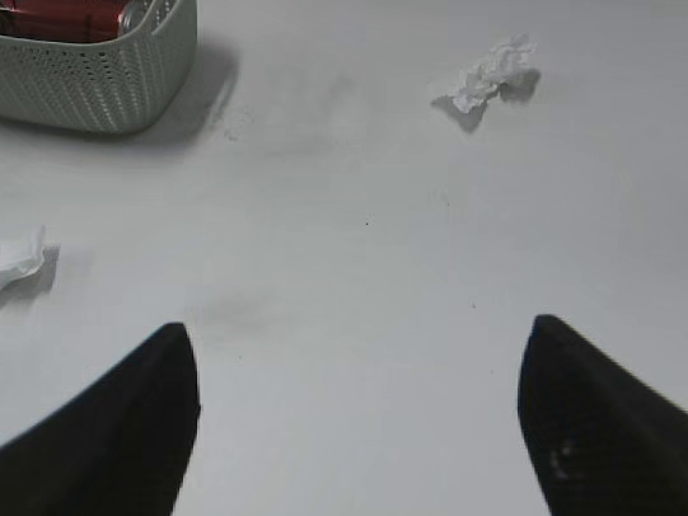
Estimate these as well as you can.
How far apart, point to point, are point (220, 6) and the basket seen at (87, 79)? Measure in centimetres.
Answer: 21.1
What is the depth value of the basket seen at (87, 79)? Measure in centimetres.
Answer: 40.7
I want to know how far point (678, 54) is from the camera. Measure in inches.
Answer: 21.2
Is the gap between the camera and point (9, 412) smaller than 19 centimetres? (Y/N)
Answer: N.
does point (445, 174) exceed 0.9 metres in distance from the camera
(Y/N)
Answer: N.
